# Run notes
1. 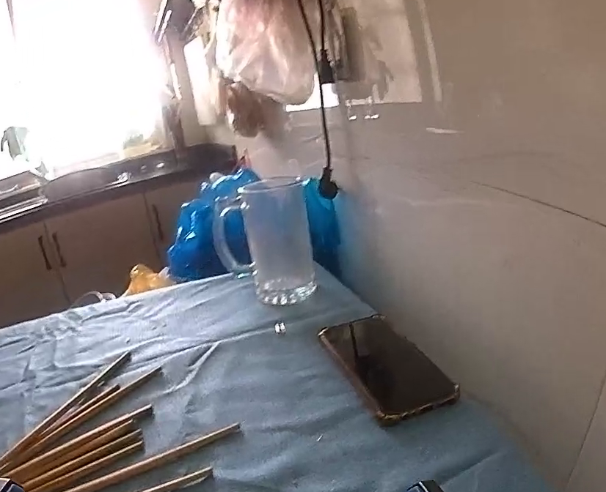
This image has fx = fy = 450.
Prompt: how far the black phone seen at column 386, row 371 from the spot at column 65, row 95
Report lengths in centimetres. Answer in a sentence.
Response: From the black phone seen at column 386, row 371 to the spot at column 65, row 95 it is 204.3 centimetres.

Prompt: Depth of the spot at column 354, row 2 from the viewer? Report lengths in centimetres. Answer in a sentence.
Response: Seen from the camera, the spot at column 354, row 2 lies at a depth of 58.7 centimetres.

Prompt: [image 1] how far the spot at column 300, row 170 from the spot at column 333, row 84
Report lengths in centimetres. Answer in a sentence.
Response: The spot at column 333, row 84 lies at a distance from the spot at column 300, row 170 of about 27.8 centimetres.

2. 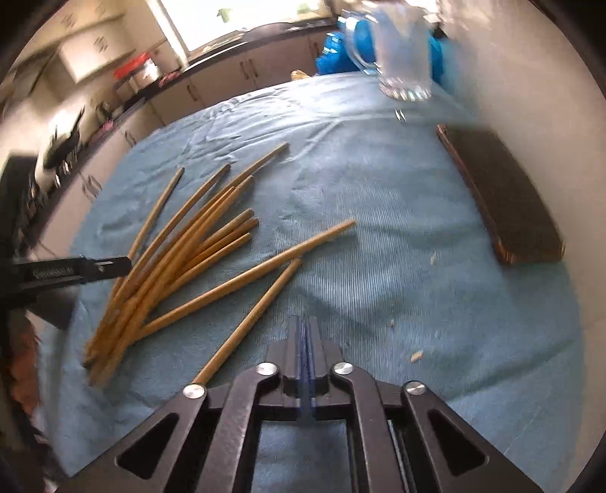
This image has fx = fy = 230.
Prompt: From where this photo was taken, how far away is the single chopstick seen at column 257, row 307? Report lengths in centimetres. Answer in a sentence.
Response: From where the picture was taken, the single chopstick seen at column 257, row 307 is about 14.0 centimetres away.

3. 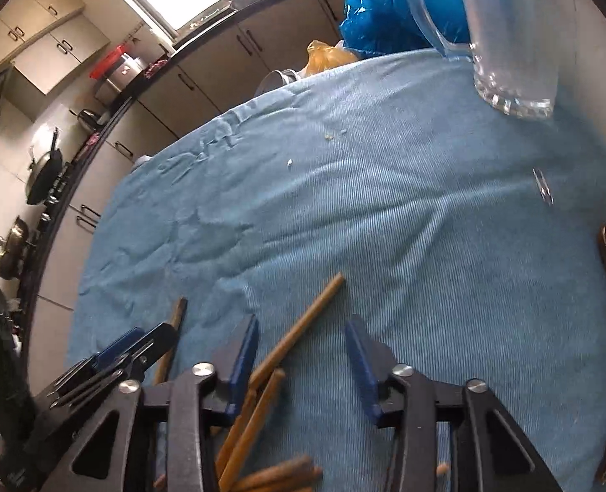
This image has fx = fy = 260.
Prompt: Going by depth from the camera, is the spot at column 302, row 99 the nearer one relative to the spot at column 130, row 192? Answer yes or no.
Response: yes

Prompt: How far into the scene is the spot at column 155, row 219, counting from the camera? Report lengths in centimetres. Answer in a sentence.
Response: The distance between the lens and the spot at column 155, row 219 is 26.0 centimetres.

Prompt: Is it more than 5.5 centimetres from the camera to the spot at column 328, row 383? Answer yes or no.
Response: yes

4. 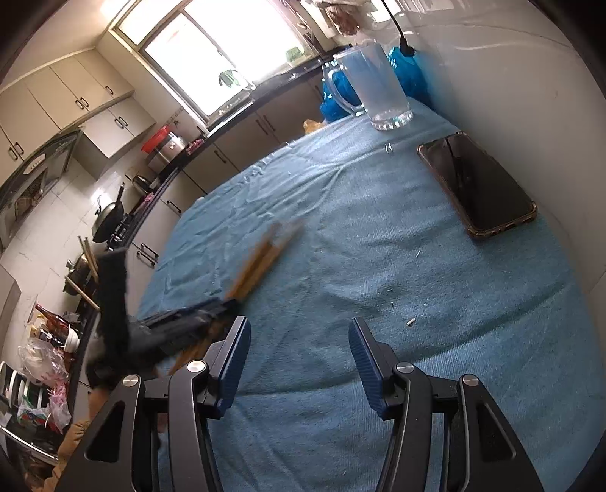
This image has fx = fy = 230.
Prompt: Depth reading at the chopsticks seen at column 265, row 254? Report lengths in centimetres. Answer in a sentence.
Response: In camera coordinates, the chopsticks seen at column 265, row 254 have a depth of 28.6 centimetres.

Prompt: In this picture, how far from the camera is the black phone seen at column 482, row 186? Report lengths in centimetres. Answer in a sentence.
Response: The camera's distance to the black phone seen at column 482, row 186 comes out to 16.4 centimetres.

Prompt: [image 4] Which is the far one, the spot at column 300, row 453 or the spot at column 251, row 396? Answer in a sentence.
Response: Comparing the spot at column 251, row 396 and the spot at column 300, row 453, the more distant object is the spot at column 251, row 396.

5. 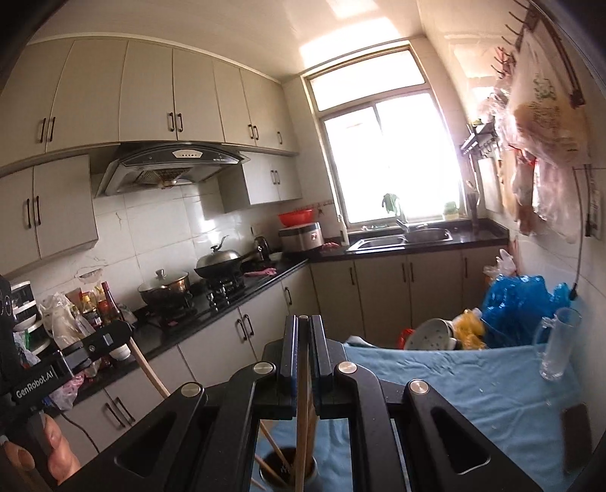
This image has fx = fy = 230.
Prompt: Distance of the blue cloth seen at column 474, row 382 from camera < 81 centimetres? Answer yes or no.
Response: yes

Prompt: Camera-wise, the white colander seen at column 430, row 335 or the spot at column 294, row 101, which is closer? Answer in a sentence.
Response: Between the spot at column 294, row 101 and the white colander seen at column 430, row 335, the nearer to the camera turns out to be the white colander seen at column 430, row 335.

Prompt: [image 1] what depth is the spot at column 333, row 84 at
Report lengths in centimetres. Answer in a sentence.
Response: The spot at column 333, row 84 has a depth from the camera of 72.5 centimetres.

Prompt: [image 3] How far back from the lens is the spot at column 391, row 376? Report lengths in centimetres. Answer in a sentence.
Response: The spot at column 391, row 376 appears at a camera distance of 7.3 centimetres.

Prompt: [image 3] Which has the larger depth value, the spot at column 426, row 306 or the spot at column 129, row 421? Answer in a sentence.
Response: Of the two, the spot at column 426, row 306 and the spot at column 129, row 421, the farther is the spot at column 426, row 306.

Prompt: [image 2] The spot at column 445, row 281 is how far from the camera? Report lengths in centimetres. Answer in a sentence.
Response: The camera depth at the spot at column 445, row 281 is 12.1 centimetres.

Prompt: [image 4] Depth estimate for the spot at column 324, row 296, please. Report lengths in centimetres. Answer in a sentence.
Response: The distance from the camera to the spot at column 324, row 296 is 20.9 centimetres.

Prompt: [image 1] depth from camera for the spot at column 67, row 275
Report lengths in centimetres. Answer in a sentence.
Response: The camera sees the spot at column 67, row 275 at a depth of 144.1 centimetres.

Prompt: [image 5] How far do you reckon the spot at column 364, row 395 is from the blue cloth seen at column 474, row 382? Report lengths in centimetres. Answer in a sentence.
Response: The vector from the spot at column 364, row 395 to the blue cloth seen at column 474, row 382 has a length of 52.1 centimetres.

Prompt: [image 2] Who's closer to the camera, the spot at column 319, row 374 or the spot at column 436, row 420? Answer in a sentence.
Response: Out of the spot at column 319, row 374 and the spot at column 436, row 420, closest to the camera is the spot at column 436, row 420.

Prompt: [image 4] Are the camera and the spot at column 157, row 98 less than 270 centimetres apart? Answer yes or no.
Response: yes

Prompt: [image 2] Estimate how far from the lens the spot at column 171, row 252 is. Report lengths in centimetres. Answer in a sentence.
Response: In camera coordinates, the spot at column 171, row 252 has a depth of 17.0 centimetres.

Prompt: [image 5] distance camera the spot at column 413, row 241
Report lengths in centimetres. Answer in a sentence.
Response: The distance from the camera to the spot at column 413, row 241 is 145.5 centimetres.

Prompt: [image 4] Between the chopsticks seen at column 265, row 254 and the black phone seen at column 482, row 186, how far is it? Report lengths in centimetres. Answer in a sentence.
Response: In the real scene, the black phone seen at column 482, row 186 and the chopsticks seen at column 265, row 254 are separated by 25.7 centimetres, point to point.

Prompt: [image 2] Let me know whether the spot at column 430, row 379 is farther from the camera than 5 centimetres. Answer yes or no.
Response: yes

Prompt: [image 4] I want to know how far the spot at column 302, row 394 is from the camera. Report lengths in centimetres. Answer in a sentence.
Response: By my estimate, the spot at column 302, row 394 is 16.3 centimetres from the camera.

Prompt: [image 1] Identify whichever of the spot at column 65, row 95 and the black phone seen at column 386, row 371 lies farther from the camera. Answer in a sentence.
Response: Ranking the spot at column 65, row 95 and the black phone seen at column 386, row 371 by depth, the farther comes out as the spot at column 65, row 95.

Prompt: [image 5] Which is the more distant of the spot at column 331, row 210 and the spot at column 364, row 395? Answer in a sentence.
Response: Between the spot at column 331, row 210 and the spot at column 364, row 395, the one lying at greater depth is the spot at column 331, row 210.

